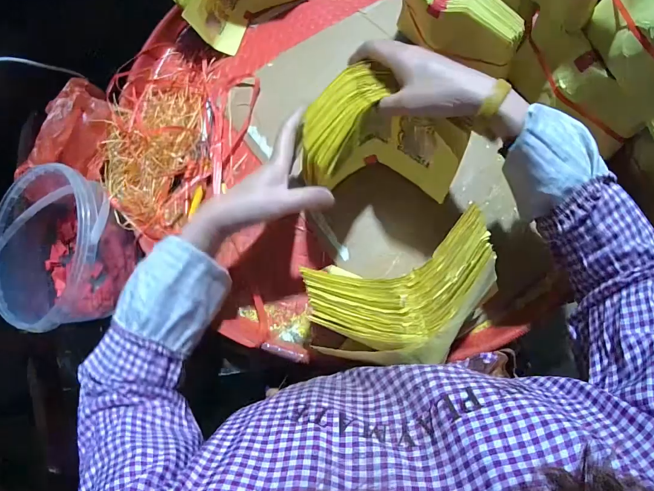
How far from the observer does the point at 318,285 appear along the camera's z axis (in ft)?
1.034

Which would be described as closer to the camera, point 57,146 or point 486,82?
point 486,82

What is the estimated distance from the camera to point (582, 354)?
27.7 cm

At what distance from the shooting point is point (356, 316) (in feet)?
0.996

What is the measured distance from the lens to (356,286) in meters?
0.313

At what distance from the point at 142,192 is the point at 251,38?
30.5 cm

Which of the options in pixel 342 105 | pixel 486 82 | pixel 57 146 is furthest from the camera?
pixel 57 146

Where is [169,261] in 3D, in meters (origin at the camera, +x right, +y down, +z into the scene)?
(-0.149, 0.013, 0.332)

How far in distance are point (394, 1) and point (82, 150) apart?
0.540m

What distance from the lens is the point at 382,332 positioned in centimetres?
29.7

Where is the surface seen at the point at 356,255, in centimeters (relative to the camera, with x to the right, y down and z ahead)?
(3.5, 1.1, 44.0)

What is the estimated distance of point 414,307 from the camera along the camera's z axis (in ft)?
0.990

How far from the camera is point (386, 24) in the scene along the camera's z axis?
0.497 m

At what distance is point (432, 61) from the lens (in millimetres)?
292

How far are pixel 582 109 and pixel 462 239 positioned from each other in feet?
0.867

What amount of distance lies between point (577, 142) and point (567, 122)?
0.022 m

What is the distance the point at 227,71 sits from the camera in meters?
0.524

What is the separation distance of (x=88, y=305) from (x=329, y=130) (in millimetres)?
444

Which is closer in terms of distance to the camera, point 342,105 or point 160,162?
point 342,105

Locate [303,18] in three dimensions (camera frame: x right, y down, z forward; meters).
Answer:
(-0.028, -0.372, 0.528)

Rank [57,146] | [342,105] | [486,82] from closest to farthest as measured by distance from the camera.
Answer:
[486,82]
[342,105]
[57,146]

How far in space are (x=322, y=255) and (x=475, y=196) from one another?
20.3 cm
